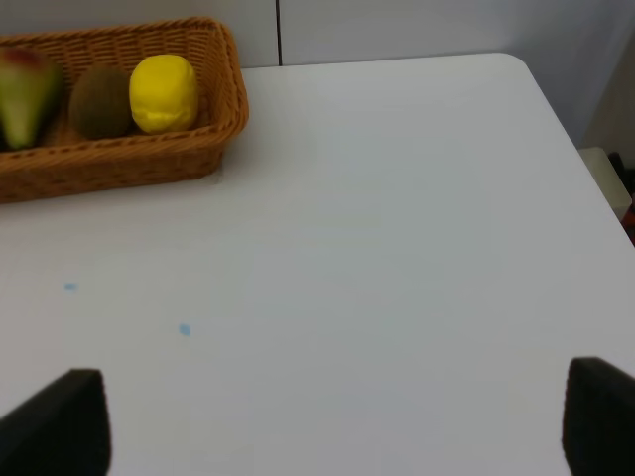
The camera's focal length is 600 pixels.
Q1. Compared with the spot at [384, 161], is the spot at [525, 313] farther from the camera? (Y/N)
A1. N

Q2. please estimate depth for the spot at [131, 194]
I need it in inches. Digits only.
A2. 21.2

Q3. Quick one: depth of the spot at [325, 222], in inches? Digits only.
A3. 20.4

